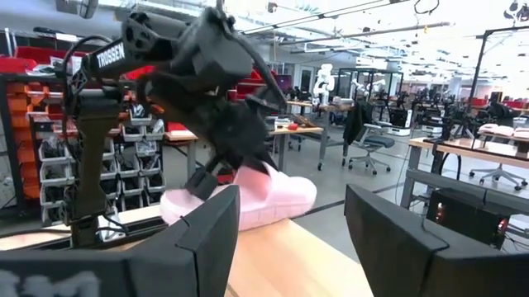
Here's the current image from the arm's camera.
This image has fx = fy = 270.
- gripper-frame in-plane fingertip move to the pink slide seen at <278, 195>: right by 0.01 meters, down by 0.13 meters
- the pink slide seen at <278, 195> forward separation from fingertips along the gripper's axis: 0.22 meters
